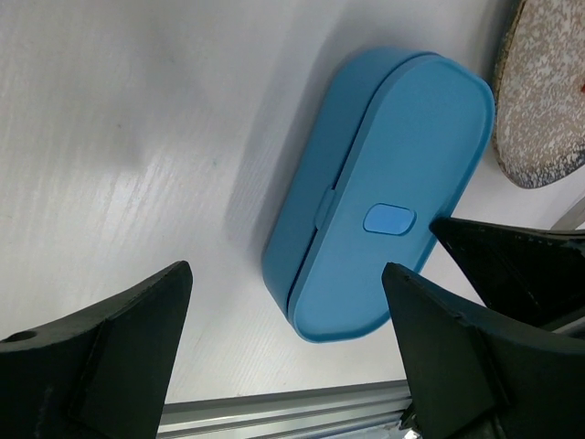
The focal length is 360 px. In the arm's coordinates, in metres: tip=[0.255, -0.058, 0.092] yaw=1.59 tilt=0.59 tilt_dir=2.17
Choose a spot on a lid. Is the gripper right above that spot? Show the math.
Lid: at (425, 128)
Going straight down, the gripper lands at: (221, 189)
Error right in the image ≈ 0.105 m
Error up in the image ≈ 0.036 m
Image right, in the arm's axes = (cos(yaw), sin(yaw)) = (cos(1.59), sin(1.59)) = (-0.019, 1.000)
Image up, in the arm's axes = (-sin(yaw), cos(yaw)) = (-1.000, -0.019)
Move = error right · image right + error up · image up = 0.105 · (-0.019, 1.000) + 0.036 · (-1.000, -0.019) = (-0.038, 0.104) m
New position = tip + move = (0.255, -0.058) + (-0.038, 0.104) = (0.217, 0.046) m
Length of the move = √((-0.038)² + 0.104²) = 0.111 m
Lined up (within 0.02 m)? 0.111 ≥ 0.02, so no
